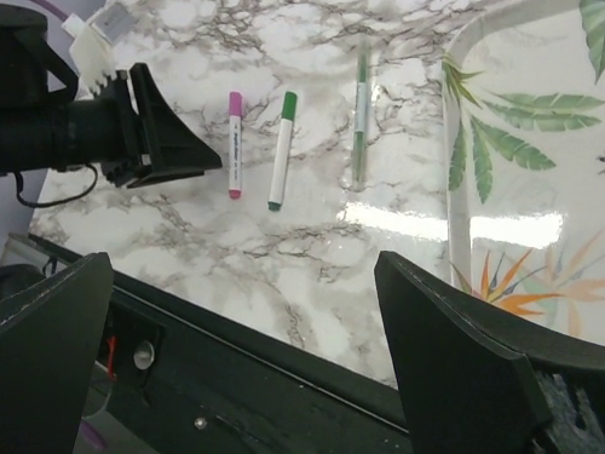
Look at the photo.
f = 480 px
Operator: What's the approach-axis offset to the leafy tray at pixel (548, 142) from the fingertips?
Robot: 6.6 in
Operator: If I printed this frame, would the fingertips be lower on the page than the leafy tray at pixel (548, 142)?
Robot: yes
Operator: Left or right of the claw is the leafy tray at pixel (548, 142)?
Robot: right
